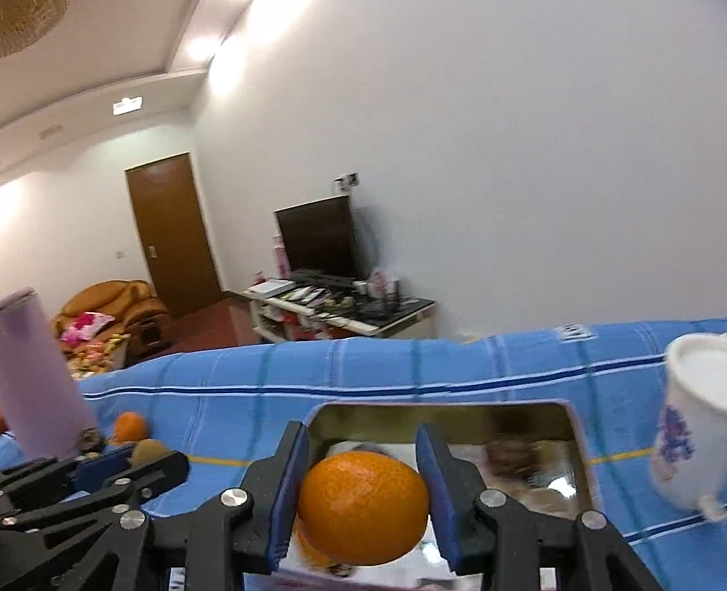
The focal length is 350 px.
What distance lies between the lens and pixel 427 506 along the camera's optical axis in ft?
0.281

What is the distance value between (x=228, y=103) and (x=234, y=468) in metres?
3.406

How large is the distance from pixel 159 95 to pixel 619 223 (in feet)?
14.665

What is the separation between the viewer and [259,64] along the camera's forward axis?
217.3cm

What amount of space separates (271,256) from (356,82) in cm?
175.0

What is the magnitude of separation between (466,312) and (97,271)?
13.705ft

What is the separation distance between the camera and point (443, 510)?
2.89 inches

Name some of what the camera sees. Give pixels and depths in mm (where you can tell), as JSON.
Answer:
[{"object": "tin", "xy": [580, 450], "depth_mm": 167}, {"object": "white mug", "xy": [708, 428]}]

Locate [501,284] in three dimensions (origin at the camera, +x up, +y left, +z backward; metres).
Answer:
(0.056, -0.548, -1.318)

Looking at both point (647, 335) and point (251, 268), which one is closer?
point (647, 335)

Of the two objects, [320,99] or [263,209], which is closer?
[320,99]

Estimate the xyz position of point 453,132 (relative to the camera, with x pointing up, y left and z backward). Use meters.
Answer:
(0.664, -0.357, -1.261)

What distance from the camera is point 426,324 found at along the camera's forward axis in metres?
1.631

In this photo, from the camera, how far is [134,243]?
3662mm

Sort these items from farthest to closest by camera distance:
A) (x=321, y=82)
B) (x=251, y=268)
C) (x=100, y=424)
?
(x=251, y=268) → (x=321, y=82) → (x=100, y=424)

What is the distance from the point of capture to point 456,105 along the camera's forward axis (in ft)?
3.935

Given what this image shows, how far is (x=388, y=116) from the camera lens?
1.486 m

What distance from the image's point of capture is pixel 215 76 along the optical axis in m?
2.864
